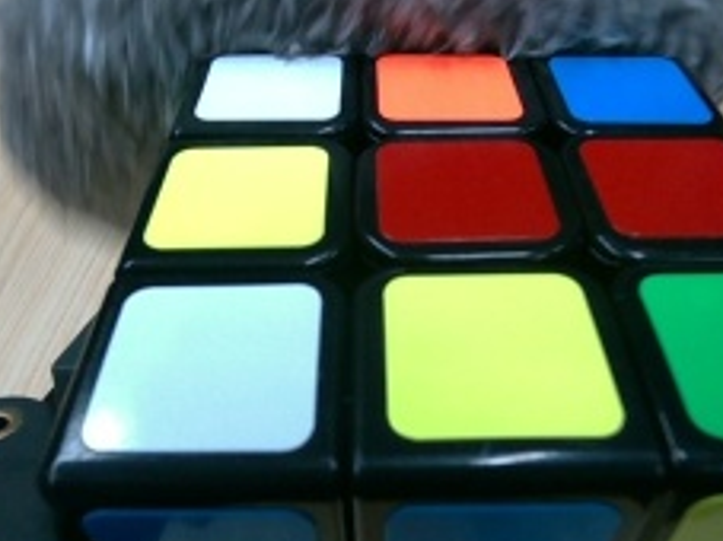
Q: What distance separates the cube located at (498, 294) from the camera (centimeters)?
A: 6.6 centimeters from the camera.
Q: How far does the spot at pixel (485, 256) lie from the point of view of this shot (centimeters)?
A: Looks like 6.9 centimeters.
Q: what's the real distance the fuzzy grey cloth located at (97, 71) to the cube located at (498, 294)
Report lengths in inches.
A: They're about 2.4 inches apart.
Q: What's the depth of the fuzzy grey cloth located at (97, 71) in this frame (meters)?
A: I'd estimate 0.093 meters.
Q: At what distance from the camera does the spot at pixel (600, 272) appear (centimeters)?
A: About 7.1 centimeters.
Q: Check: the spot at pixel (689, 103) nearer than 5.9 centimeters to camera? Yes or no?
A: no
